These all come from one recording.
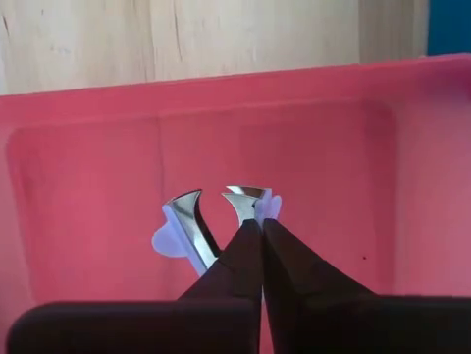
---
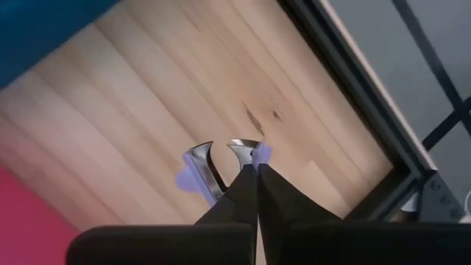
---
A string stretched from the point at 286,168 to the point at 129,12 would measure 184 millimetres.
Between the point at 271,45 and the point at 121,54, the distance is 123 millimetres.
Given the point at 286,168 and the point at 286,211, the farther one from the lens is the point at 286,168.
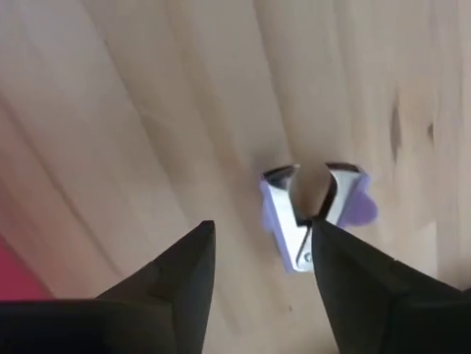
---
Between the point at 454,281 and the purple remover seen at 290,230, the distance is 145 millimetres.
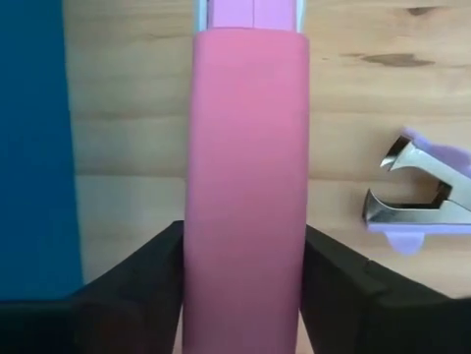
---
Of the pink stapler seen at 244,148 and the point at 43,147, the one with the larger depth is the point at 43,147.
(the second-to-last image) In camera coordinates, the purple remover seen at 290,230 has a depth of 134 millimetres.
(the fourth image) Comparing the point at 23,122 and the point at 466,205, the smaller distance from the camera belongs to the point at 23,122.
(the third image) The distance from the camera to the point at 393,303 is 61 millimetres.
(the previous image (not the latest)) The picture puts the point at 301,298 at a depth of 171 millimetres.
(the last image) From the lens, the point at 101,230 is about 152 millimetres away.
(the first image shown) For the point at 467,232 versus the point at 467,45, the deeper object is the point at 467,232.
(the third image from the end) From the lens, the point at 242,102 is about 206 millimetres away.
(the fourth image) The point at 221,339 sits 84 millimetres from the camera.
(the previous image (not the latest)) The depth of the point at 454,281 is 203 millimetres.
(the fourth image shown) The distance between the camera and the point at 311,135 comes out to 142 millimetres.
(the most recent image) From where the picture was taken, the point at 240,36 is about 84 millimetres away.
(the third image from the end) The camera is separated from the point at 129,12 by 183 millimetres.
